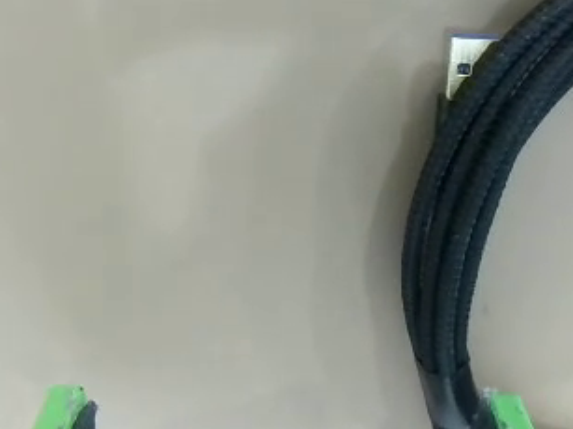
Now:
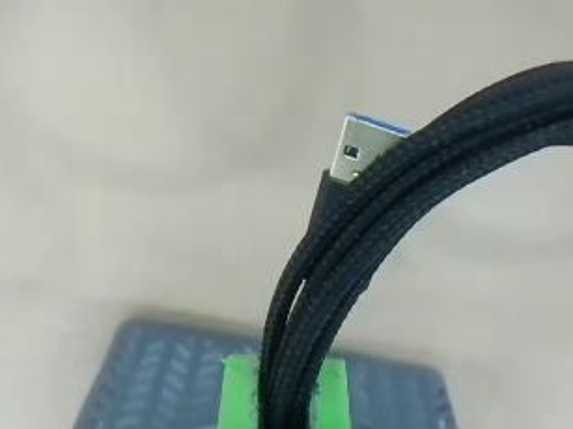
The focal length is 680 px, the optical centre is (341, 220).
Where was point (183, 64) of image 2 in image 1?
out of view
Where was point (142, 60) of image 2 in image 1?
out of view
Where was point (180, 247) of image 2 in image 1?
out of view
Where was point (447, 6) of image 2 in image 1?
out of view
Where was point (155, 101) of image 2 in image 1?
out of view
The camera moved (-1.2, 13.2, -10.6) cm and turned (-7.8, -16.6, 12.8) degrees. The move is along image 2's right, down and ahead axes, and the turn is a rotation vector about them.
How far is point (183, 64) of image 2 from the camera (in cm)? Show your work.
Same point in image 1: out of view, so can't triangulate
Depth ≈ 29.6 cm
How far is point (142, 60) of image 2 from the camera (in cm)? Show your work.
Same point in image 1: out of view, so can't triangulate
Depth ≈ 29.4 cm
